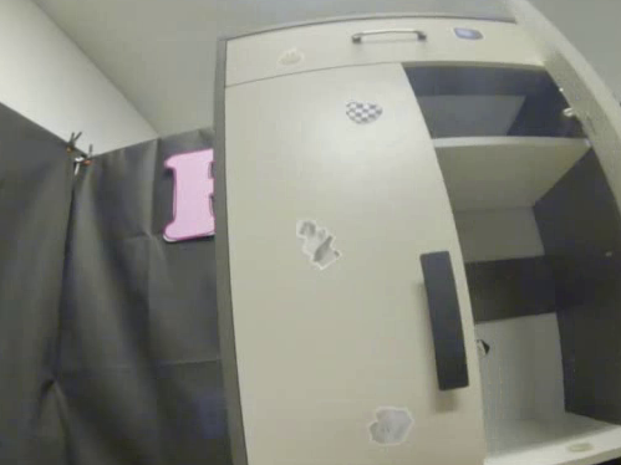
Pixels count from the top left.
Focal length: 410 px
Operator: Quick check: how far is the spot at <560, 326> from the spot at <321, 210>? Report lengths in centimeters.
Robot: about 60.0 cm
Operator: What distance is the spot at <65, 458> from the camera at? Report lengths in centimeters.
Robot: about 89.4 cm
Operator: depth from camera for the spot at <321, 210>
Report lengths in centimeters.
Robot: about 55.2 cm
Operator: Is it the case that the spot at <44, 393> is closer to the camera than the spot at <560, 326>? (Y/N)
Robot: N
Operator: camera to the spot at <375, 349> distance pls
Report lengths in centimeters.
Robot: about 45.9 cm
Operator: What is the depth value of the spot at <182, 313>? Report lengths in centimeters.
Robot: about 115.5 cm
